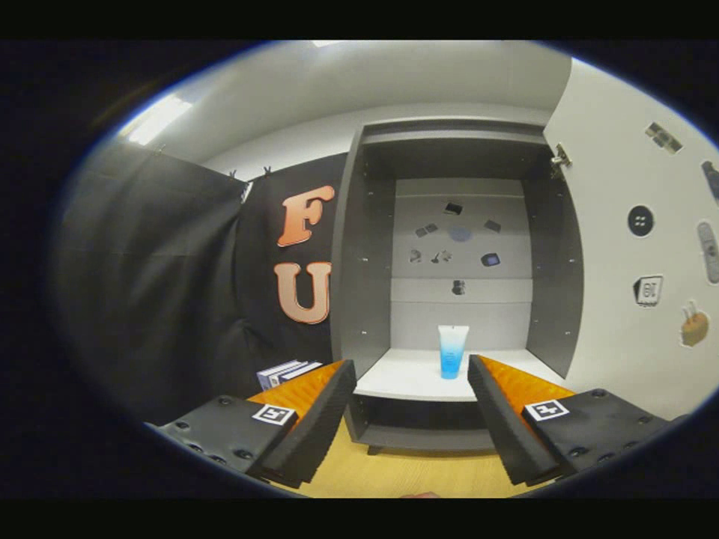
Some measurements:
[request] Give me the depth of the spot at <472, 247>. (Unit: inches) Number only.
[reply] 24.3
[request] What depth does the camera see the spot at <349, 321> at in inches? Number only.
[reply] 16.6
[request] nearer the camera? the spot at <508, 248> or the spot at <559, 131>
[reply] spot at <559, 131>
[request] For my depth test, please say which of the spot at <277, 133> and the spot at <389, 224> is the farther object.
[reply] spot at <277, 133>
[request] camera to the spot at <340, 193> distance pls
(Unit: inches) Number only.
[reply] 15.9
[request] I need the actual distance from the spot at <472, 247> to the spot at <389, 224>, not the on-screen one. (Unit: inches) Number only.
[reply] 9.4
